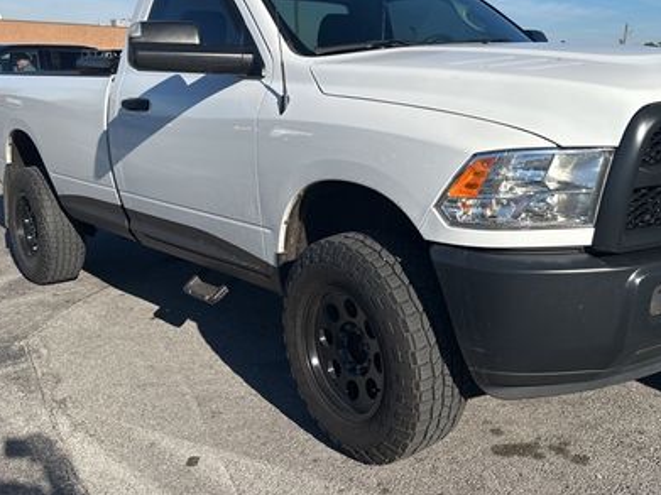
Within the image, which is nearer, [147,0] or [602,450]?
[602,450]

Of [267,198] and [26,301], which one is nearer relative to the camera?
[267,198]

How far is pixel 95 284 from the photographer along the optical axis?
18.8ft

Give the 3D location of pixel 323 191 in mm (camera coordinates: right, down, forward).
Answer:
(-25, -228, 3173)

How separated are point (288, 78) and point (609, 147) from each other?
55.2 inches

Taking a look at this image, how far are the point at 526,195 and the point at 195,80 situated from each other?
6.33 feet

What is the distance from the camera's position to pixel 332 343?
3133mm

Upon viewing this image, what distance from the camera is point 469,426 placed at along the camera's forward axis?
3.36m

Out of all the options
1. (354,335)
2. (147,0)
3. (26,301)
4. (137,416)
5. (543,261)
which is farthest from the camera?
(26,301)

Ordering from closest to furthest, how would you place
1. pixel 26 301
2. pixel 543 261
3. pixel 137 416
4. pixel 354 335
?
1. pixel 543 261
2. pixel 354 335
3. pixel 137 416
4. pixel 26 301

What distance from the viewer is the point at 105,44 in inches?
2436

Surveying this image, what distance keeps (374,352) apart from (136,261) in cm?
397

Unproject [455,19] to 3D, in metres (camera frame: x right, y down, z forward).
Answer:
(0.66, -1.20, 4.01)

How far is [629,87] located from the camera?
2387mm

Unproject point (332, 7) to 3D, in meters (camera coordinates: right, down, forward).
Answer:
(0.01, -1.14, 3.65)

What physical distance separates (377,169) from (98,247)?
4.89m

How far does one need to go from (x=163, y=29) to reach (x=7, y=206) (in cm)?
310

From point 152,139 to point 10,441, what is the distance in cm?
155

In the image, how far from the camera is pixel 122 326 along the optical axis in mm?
4790

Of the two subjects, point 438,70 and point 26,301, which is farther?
point 26,301

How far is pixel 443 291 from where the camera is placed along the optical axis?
8.28 ft

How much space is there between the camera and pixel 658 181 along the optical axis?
7.89ft

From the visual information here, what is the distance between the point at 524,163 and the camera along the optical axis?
92.9 inches
